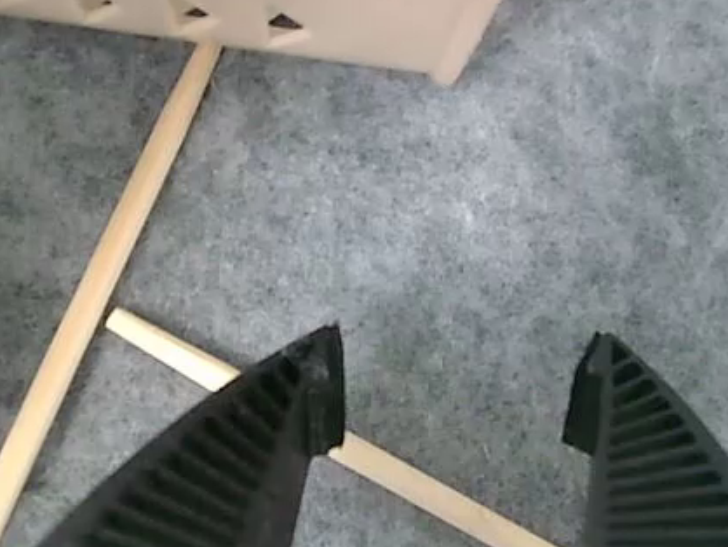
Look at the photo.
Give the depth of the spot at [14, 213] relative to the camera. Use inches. 5.8
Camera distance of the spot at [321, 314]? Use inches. 6.0
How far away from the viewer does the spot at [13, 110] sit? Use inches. 5.9
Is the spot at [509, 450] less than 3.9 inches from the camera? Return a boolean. False
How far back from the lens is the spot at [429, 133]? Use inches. 6.2
